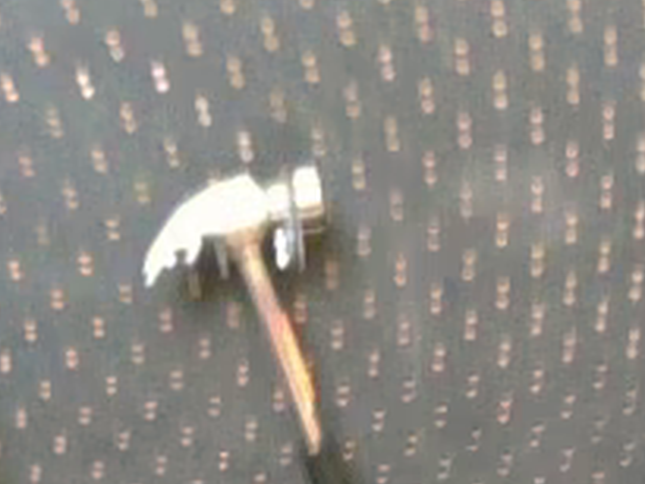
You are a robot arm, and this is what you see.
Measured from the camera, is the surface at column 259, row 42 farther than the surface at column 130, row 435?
No
